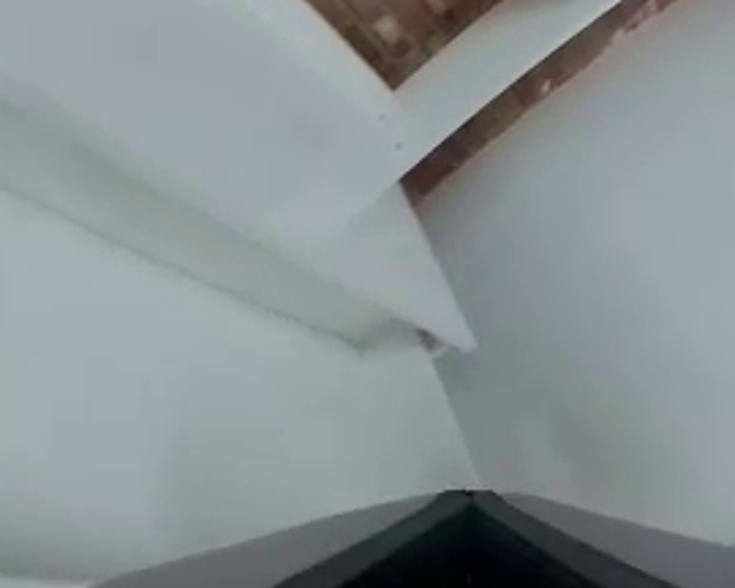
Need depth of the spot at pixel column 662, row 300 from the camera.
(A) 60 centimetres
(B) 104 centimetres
A

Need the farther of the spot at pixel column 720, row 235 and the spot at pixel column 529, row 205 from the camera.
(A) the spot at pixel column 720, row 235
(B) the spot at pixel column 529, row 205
B

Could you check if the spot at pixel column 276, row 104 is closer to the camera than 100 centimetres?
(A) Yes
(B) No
A

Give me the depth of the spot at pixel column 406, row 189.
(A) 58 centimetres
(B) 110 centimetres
B

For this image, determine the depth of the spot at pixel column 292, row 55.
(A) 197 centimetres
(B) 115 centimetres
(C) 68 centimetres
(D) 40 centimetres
C

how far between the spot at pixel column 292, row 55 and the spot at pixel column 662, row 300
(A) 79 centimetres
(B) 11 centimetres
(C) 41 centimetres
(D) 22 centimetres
A

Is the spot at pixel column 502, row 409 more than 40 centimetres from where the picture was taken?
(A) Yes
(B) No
A

